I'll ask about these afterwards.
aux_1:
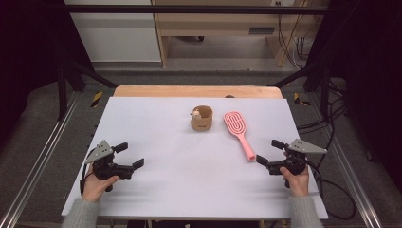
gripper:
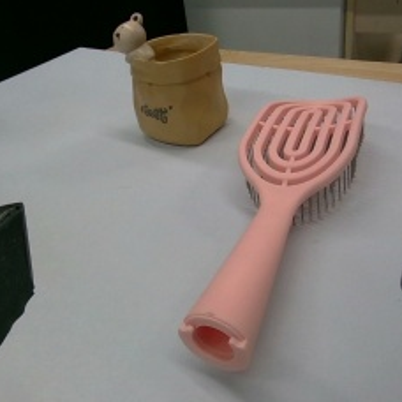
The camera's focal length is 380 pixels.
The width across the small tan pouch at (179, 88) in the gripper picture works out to 8 cm.
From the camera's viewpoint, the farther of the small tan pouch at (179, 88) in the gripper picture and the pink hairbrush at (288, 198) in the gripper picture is the small tan pouch.
